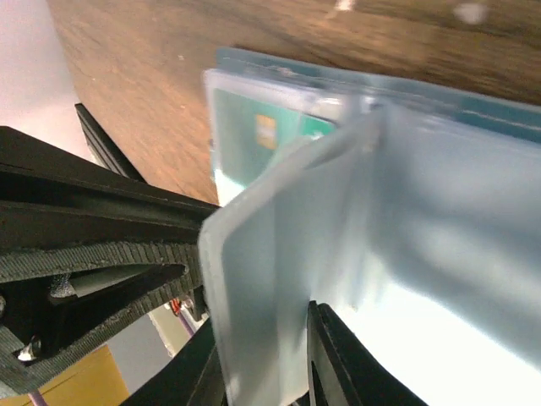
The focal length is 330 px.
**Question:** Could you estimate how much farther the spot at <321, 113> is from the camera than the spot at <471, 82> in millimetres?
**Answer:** 26

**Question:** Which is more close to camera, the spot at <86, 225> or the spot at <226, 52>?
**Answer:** spot at <86, 225>

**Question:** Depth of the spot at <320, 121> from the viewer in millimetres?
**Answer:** 97

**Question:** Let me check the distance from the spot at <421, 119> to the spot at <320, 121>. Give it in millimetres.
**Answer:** 28

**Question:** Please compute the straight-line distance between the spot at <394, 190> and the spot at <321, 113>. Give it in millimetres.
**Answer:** 30

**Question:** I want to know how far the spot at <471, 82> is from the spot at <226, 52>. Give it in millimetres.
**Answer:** 98

